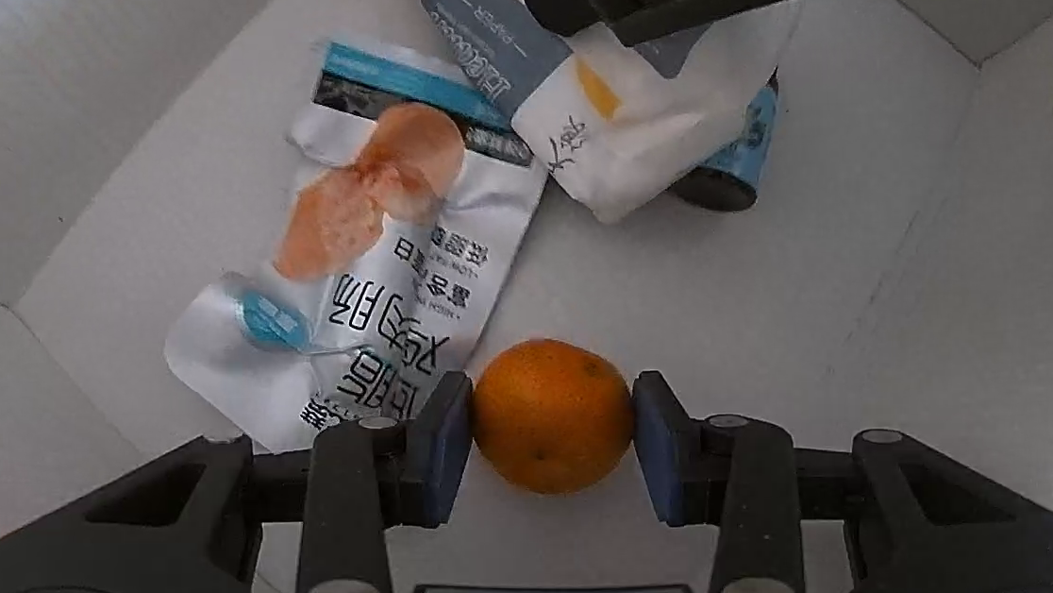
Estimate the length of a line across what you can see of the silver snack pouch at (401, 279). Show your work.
Actual span ≈ 5.9 cm
Edges: (288, 219), (484, 324)
Span in the image = √((484 - 288)² + (324 - 219)²) = 222 px
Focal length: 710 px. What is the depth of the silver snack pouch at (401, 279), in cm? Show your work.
Distance = focal length × actual span / span in the image = 710 × 5.9 / 222 = 18.9 cm
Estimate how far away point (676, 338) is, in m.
0.201
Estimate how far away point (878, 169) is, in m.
0.216
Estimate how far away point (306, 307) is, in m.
0.173
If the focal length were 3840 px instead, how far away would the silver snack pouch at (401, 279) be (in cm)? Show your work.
Distance = focal length × actual span / span in the image = 3840 × 5.9 / 222 = 102.1 cm
